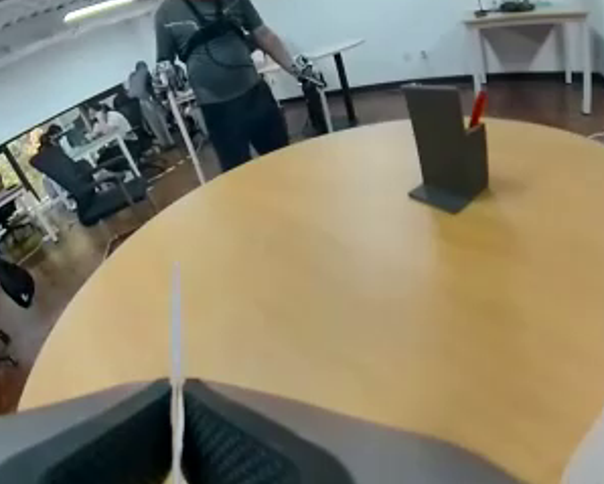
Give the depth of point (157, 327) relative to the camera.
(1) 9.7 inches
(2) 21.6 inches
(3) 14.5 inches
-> 3
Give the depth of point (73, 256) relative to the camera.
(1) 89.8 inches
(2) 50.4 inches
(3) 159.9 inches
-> 1
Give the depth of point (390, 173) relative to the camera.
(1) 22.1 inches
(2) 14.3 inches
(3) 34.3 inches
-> 1
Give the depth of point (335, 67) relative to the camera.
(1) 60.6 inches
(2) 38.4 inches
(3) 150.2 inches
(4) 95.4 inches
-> 3
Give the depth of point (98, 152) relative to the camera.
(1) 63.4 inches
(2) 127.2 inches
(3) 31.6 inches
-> 2
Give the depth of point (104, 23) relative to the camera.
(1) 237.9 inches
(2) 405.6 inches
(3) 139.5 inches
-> 3
